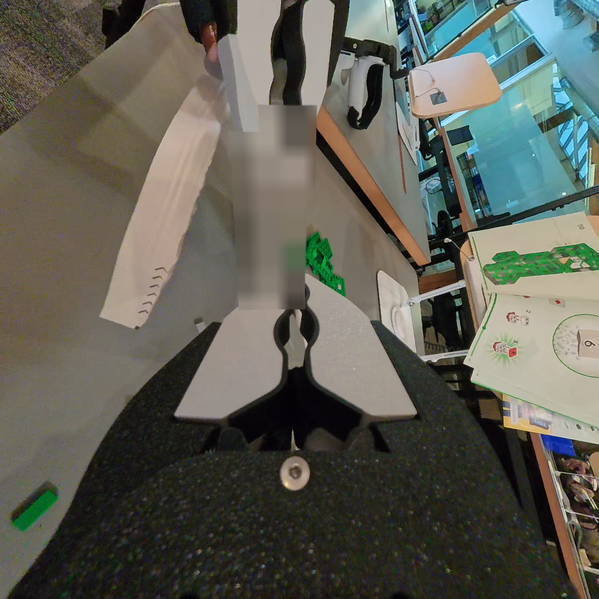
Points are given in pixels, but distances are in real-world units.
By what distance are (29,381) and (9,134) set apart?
0.524ft

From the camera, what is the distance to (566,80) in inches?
173.81

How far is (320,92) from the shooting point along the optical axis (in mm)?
165

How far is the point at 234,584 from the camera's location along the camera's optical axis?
0.04 metres

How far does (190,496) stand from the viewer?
0.152 ft

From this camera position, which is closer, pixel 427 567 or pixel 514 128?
pixel 427 567

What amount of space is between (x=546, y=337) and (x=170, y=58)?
1.936ft

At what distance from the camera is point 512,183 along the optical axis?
15.032ft

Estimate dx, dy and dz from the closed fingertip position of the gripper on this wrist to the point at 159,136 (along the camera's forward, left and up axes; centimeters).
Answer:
(10.0, 13.4, 14.9)

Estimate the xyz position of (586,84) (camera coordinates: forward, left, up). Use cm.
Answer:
(398.9, -454.8, 341.9)

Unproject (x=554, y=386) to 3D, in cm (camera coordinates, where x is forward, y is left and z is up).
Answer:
(34.3, -34.8, -11.8)

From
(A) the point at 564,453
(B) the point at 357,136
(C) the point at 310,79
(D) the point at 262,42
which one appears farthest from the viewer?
(A) the point at 564,453

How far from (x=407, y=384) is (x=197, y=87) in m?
0.20

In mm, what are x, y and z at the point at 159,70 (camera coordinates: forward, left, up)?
(261, 145, 238)

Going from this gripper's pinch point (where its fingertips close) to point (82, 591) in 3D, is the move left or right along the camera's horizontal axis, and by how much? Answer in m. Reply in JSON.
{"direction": "left", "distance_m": 0.031}

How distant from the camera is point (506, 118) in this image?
4.91m

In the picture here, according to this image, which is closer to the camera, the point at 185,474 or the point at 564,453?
the point at 185,474

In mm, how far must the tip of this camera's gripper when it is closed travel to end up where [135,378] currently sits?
142

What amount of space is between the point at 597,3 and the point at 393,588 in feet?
21.62

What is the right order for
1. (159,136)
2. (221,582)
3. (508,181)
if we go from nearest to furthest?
1. (221,582)
2. (159,136)
3. (508,181)

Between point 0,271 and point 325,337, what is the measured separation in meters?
0.20

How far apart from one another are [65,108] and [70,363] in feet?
0.63

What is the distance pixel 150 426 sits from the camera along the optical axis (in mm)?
61

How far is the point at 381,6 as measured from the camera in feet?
4.29

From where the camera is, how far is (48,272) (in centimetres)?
16.2

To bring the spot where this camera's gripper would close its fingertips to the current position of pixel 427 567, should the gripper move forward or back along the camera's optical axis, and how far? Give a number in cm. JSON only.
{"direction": "back", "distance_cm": 10.5}
